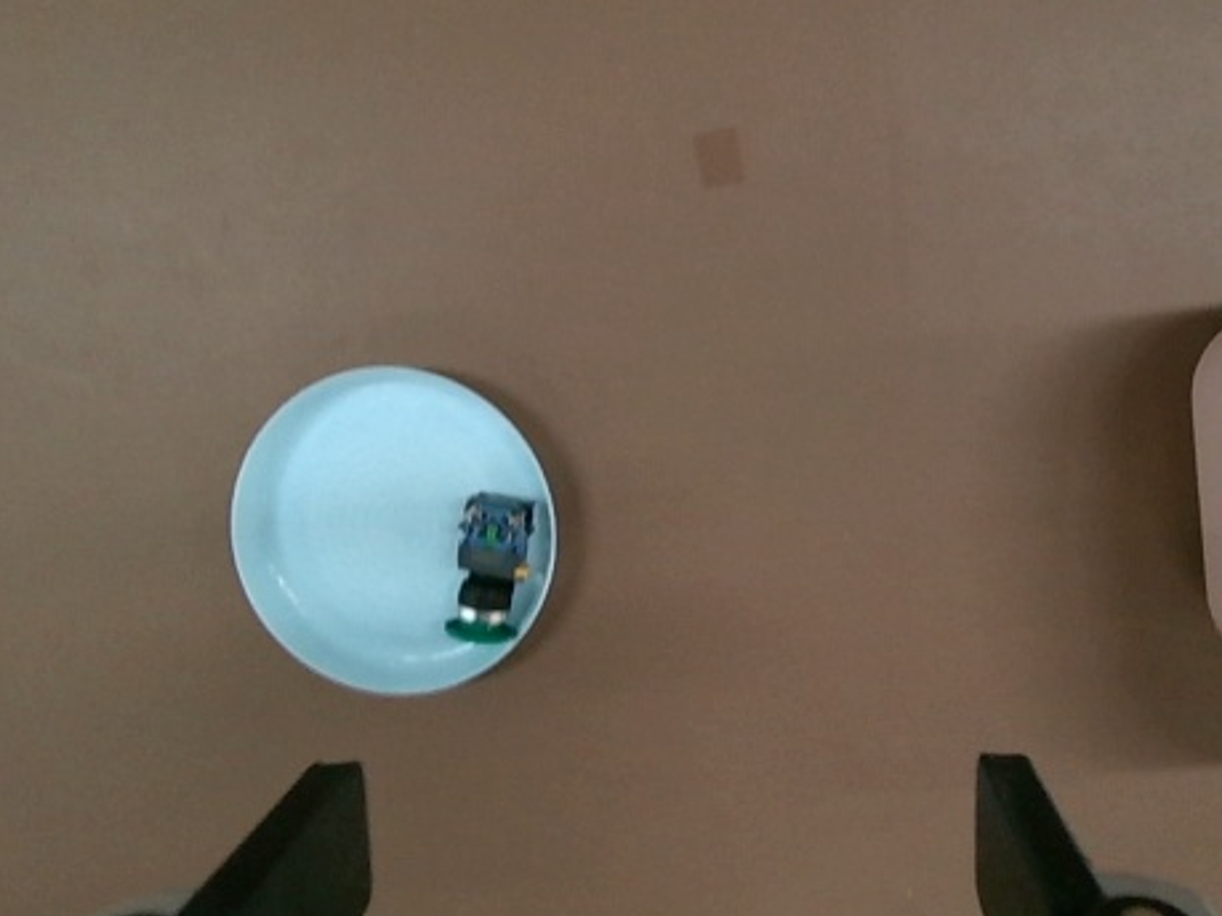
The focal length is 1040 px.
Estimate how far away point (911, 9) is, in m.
0.554
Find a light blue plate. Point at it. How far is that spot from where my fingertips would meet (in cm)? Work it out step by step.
Where the fingertips would meet: at (678, 777), depth ~ 16.4 cm
Light blue plate: at (358, 475), depth ~ 58.6 cm
Ahead = object depth - fingertip depth = 58.6 - 16.4 = 42.2 cm
Right of the fingertips ~ -20.9 cm
Down from the fingertips ~ -1.2 cm
Straight-line distance = sqrt(ahead**2 + right**2 + down**2) = sqrt(42.2**2 + (-20.9)**2 + (-1.2)**2) = 47.1 cm
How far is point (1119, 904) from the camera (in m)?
0.109
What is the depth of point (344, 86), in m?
0.575
